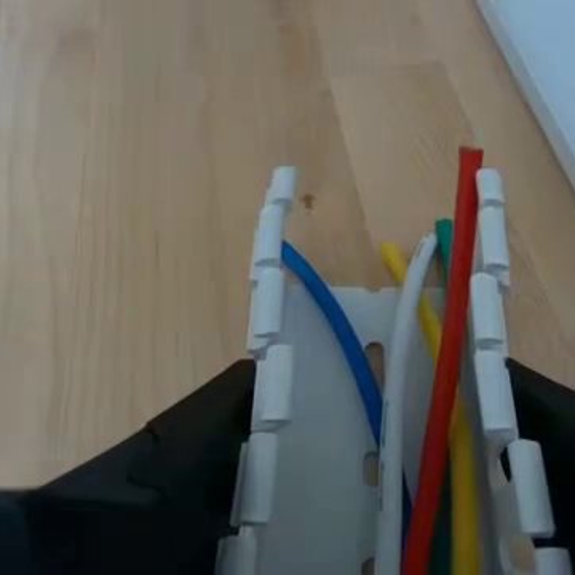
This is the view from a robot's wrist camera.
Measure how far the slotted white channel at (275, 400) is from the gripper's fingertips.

About 3.1 centimetres from the slotted white channel at (275, 400).

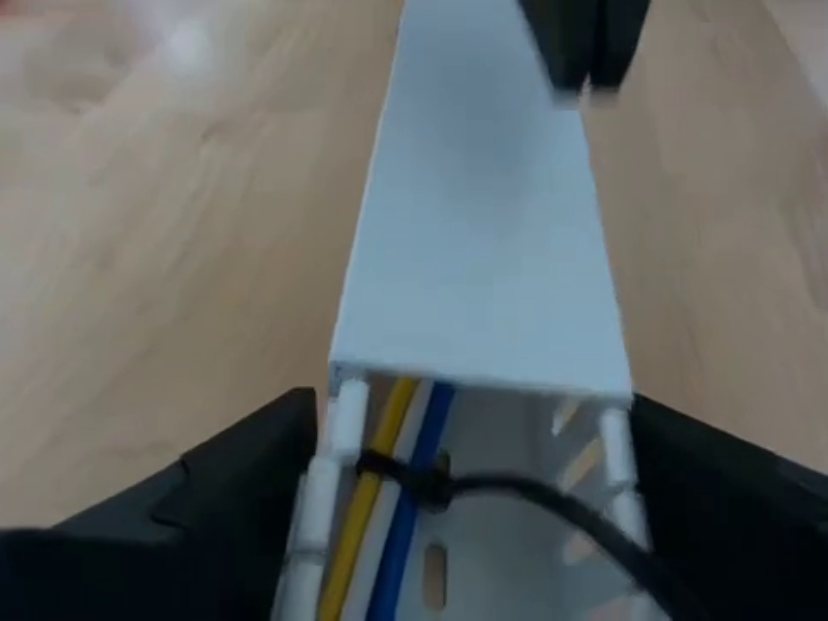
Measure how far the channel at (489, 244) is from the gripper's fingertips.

About 3.4 centimetres from the channel at (489, 244).

